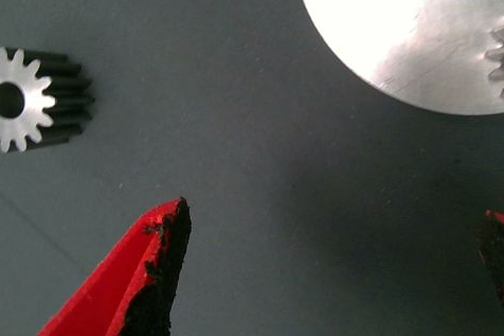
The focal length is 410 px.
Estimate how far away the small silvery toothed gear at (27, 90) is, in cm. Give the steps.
Real size ≈ 3.8 cm
Opposite edges: (25, 51), (30, 148)
Size in pixels = √((30 - 25)² + (148 - 51)²) = 97 px
Depth = focal length · real size / size in pixels = 410 · 3.8 / 97 = 16.1 cm
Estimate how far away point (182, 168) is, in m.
0.175
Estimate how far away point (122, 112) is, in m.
0.177
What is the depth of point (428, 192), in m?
0.162
